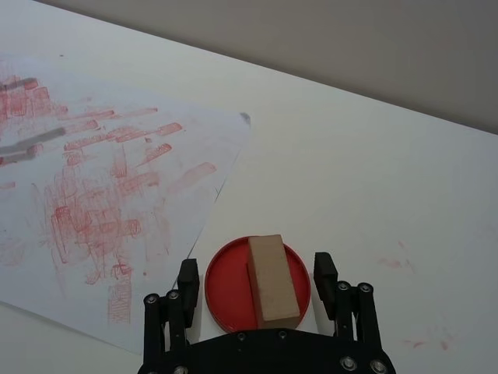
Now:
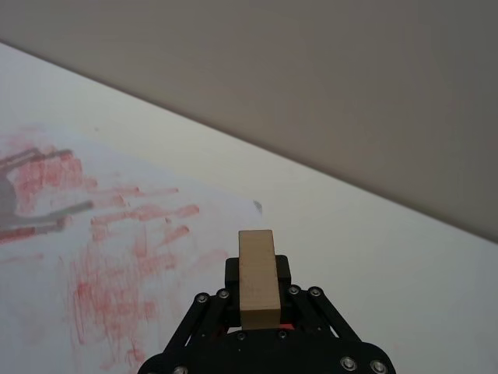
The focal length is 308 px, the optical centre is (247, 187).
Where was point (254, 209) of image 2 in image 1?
[241, 120]
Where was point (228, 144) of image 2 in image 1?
[210, 59]
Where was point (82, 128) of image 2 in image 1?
[46, 55]
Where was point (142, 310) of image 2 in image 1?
[125, 227]
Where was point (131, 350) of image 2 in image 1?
[117, 265]
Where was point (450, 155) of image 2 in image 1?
[462, 33]
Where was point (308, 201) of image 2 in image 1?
[301, 109]
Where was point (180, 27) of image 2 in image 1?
out of view
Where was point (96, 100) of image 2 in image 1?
[58, 25]
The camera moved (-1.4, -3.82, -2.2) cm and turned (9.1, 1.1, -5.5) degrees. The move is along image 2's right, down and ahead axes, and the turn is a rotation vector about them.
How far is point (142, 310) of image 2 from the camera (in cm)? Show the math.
Match in image 1: (125, 227)
Lens distortion: small
With the camera's turn undone = (125, 227) rotated by (-9.1, -1.1, 5.5) degrees = (108, 266)
Shift in y = 266 - 310 = -44 px
Pixels from centre = 266 - 187 = 79 px
Depth = (focal length * move down - pixels from centre * move ahead) / shift = (308 * (-3.82) - 79 * (-2.2)) / (-44) = (-1176.56 - (-173.8)) / (-44) = -1002.76 / (-44) = 22.8 cm
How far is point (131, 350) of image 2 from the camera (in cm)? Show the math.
Match in image 1: (117, 265)
Lens distortion: small
With the camera's turn undone = (117, 265) rotated by (-9.1, -1.1, 5.5) degrees = (93, 306)
Shift in y = 306 - 350 = -44 px
Pixels from centre = 306 - 187 = 119 px
Depth = (focal length * move down - pixels from centre * move ahead) / shift = (308 * (-3.82) - 119 * (-2.2)) / (-44) = (-1176.56 - (-261.8)) / (-44) = -914.76 / (-44) = 20.8 cm
